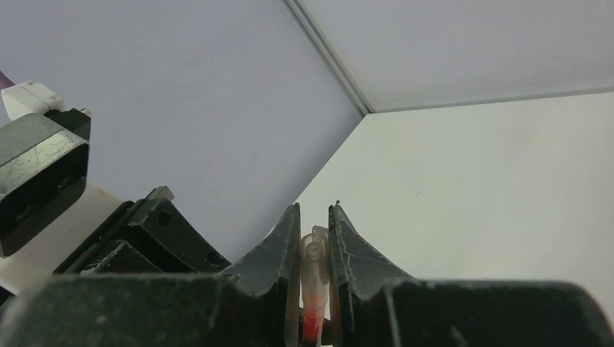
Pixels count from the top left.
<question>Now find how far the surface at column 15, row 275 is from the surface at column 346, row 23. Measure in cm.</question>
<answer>74.8 cm</answer>
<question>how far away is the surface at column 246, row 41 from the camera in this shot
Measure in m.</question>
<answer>0.810 m</answer>
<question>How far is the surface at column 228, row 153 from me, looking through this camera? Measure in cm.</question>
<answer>80.4 cm</answer>
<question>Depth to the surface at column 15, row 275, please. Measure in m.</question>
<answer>0.139 m</answer>
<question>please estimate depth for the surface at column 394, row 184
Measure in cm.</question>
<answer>64.8 cm</answer>
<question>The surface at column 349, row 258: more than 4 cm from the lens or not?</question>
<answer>yes</answer>
